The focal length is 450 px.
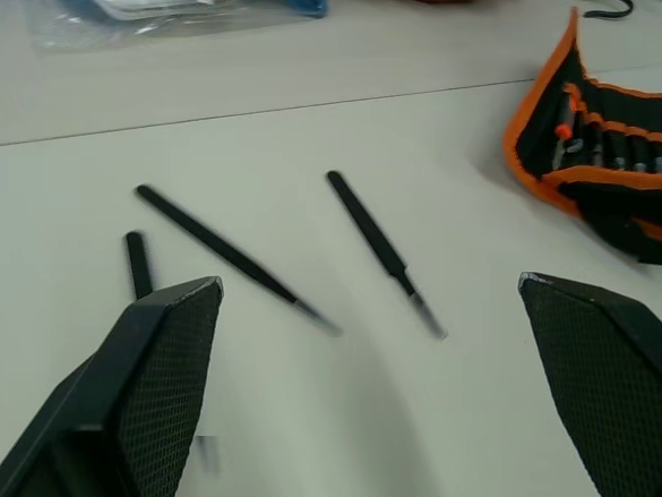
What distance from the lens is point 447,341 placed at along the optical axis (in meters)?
0.183

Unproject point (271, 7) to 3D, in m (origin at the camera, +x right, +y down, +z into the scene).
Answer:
(-0.048, -0.192, 0.353)

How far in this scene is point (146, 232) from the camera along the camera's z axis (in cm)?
20.7

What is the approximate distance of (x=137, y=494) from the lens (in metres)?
0.061

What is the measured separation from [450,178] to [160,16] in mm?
233

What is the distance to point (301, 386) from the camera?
16.5 centimetres

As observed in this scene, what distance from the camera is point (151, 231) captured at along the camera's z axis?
20.8 centimetres

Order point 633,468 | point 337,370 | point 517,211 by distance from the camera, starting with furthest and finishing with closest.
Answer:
point 517,211 > point 337,370 > point 633,468

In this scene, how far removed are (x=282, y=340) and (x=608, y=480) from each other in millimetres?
124

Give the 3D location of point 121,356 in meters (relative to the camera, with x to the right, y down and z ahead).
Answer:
(-0.030, 0.015, 0.064)

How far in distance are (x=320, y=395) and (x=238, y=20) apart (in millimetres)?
302

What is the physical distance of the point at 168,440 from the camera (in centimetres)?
7.1

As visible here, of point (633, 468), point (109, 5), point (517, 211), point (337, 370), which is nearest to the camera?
point (633, 468)

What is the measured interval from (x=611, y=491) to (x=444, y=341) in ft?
0.370

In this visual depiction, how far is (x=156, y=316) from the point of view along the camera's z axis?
0.071m

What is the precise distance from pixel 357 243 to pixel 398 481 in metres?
0.105

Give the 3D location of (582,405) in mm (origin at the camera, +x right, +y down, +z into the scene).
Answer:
(44, 28, 78)

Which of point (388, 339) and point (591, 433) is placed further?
point (388, 339)

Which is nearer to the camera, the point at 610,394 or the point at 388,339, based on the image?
the point at 610,394

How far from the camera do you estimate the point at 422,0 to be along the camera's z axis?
0.419 m

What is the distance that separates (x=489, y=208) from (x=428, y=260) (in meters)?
0.056

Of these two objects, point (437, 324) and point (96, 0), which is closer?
point (437, 324)

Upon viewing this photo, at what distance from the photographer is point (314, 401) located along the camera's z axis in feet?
0.531
